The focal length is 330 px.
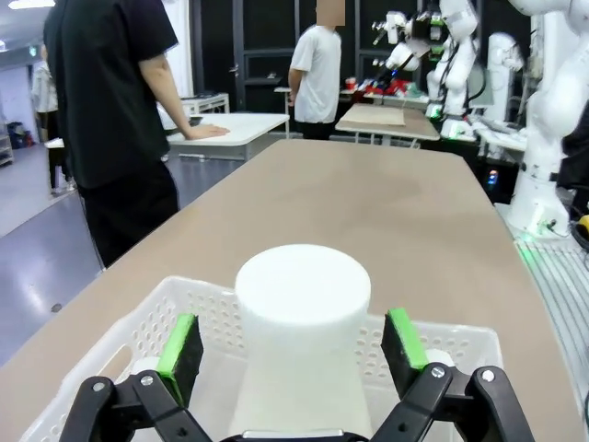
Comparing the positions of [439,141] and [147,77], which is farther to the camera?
[439,141]

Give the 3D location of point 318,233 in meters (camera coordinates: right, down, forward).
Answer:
(0.039, 0.010, 0.512)

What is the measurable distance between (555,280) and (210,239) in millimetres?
742

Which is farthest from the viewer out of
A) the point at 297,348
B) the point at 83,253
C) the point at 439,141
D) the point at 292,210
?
the point at 83,253

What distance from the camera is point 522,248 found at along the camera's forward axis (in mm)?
716

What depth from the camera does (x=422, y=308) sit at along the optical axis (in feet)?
1.159

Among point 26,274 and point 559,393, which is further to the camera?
point 26,274

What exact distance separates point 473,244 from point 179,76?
5491 mm

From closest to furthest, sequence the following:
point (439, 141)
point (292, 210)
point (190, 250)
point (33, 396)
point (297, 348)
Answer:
point (297, 348) → point (33, 396) → point (190, 250) → point (292, 210) → point (439, 141)

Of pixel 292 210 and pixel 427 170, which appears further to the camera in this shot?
pixel 427 170

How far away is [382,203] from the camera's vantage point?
61.6 cm

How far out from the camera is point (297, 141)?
105.5cm

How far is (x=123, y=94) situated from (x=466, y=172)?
3.244 ft

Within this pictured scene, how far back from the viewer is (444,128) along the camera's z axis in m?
1.799

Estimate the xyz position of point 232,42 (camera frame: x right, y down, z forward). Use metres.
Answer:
(-0.965, -2.902, 4.650)

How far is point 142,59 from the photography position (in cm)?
84.2

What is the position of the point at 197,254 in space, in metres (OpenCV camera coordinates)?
(-0.136, 0.039, 0.457)

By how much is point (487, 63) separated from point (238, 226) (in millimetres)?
4593

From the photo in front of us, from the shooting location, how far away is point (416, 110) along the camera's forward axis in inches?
99.34

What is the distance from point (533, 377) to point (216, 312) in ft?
1.045

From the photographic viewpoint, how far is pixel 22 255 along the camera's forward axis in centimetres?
202.6

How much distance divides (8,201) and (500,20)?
6.766 m

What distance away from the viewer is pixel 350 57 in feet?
13.493
